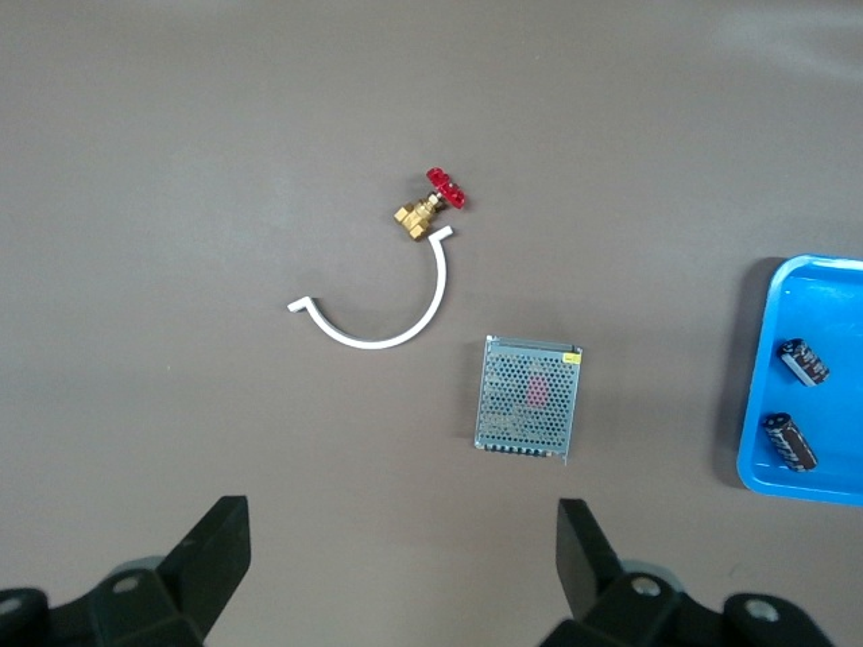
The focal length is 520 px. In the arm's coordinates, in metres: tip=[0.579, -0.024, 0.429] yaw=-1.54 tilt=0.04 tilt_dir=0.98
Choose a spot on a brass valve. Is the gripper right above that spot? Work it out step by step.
Brass valve: pixel (414, 216)
Going straight down, the gripper lands at: (439, 358)
Error right in the image ≈ -0.022 m
Error up in the image ≈ 0.157 m
Image right, in the arm's axes = (cos(yaw), sin(yaw)) = (cos(-1.54), sin(-1.54)) = (0.031, -1.000)
Image up, in the arm's axes = (-sin(yaw), cos(yaw)) = (1.000, 0.031)
Move = error right × image right + error up × image up = -0.022 × (0.031, -1.000) + 0.157 × (1.000, 0.031) = (0.156, 0.027) m
Goal = tip + move = (0.579, -0.024) + (0.156, 0.027) = (0.735, 0.003) m
Distance to move = √(0.156² + 0.027²) = 0.158 m
Lined up (within 0.02 m)? 0.158 ≥ 0.02, so no
